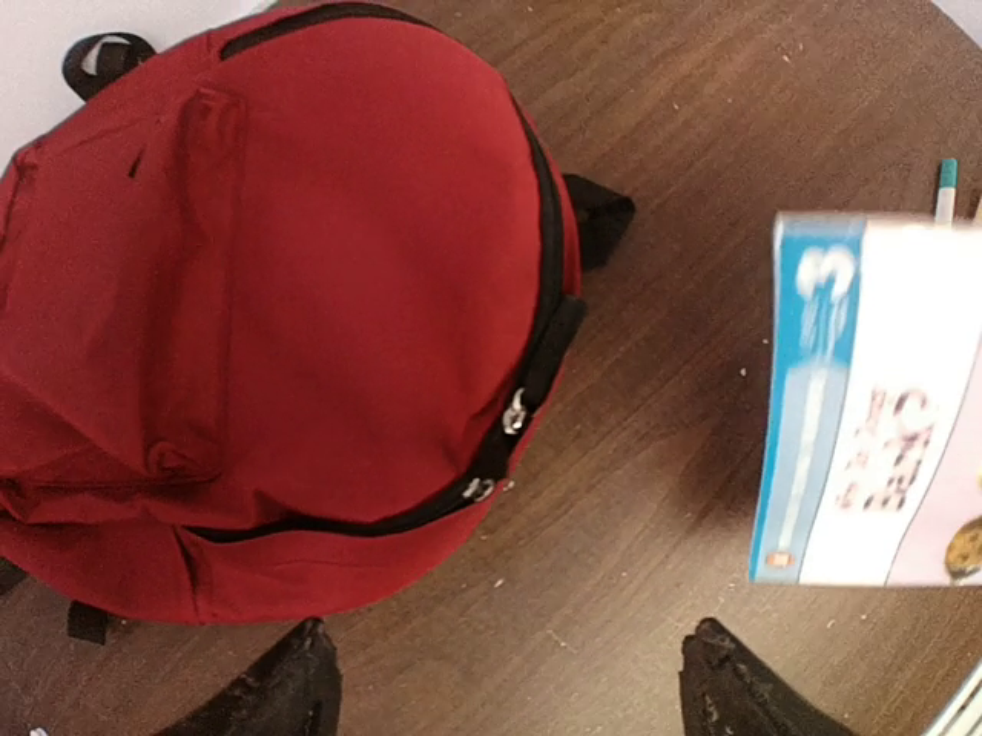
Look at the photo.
<question>Which side of the book seen at x=870, y=486, left or right in the camera view, faces away from the black strap seen at x=120, y=52?
A) left
B) right</question>
<answer>B) right</answer>
<question>Using clock directions with 12 straight ahead, is the black strap seen at x=120, y=52 nearer 9 o'clock or 3 o'clock for someone behind the camera facing the same way?
A) 9 o'clock
B) 3 o'clock</question>
<answer>A) 9 o'clock</answer>
<question>Is `depth(the book seen at x=870, y=486) - depth(the black strap seen at x=120, y=52)` negative or positive?
A) negative
B) positive</question>
<answer>A) negative</answer>
<question>If this photo were flipped upside down, would the book seen at x=870, y=486 appear below the black strap seen at x=120, y=52?
A) yes
B) no</question>
<answer>B) no</answer>
<question>Reading the picture as a north-up map, is the book seen at x=870, y=486 further south than the black strap seen at x=120, y=52?
A) yes
B) no</question>
<answer>A) yes</answer>
